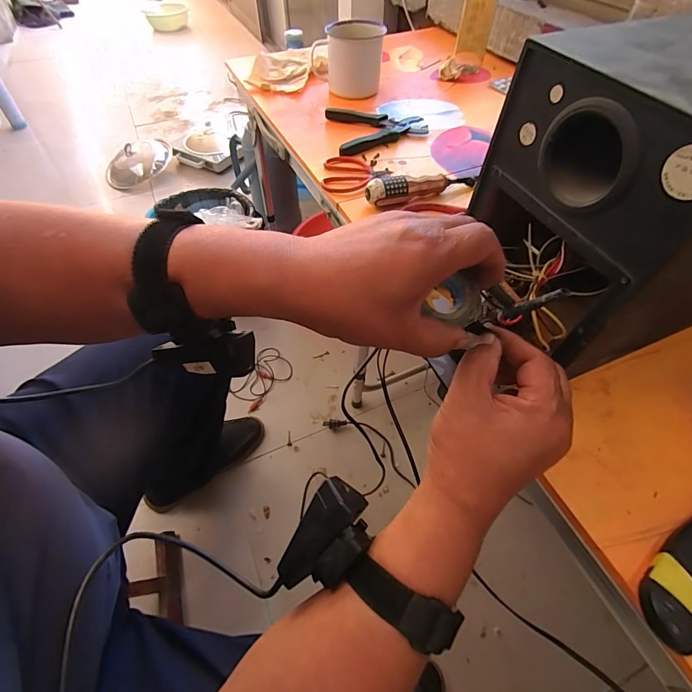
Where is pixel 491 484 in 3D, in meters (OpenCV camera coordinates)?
(0.086, 0.082, 0.235)

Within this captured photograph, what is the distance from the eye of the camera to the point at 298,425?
907 mm

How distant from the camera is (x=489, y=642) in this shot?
666mm

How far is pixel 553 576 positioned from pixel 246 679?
694 mm

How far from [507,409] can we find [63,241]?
0.284 meters

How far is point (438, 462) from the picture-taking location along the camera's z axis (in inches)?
9.85

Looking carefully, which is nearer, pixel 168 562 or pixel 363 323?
pixel 363 323

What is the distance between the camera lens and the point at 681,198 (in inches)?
8.44

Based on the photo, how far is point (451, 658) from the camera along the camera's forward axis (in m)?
0.682

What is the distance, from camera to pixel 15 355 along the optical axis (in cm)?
65.0

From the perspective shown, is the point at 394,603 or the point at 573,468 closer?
the point at 394,603

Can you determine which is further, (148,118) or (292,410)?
(148,118)

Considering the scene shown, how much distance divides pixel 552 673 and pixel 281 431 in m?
0.630

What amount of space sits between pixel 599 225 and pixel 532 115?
0.094m

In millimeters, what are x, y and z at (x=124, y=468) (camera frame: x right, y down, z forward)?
(-323, 177, 549)

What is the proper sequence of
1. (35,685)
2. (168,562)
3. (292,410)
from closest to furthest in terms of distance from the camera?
(35,685) → (168,562) → (292,410)

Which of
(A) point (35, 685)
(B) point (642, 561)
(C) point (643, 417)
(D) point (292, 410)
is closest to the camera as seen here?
(A) point (35, 685)

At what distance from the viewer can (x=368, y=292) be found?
8.64 inches

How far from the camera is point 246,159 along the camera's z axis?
1088mm

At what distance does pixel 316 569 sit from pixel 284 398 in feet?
2.372

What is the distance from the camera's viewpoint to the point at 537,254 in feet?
1.228

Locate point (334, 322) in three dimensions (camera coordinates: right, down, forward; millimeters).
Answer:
(-8, -15, 231)

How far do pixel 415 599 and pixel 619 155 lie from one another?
0.289 m
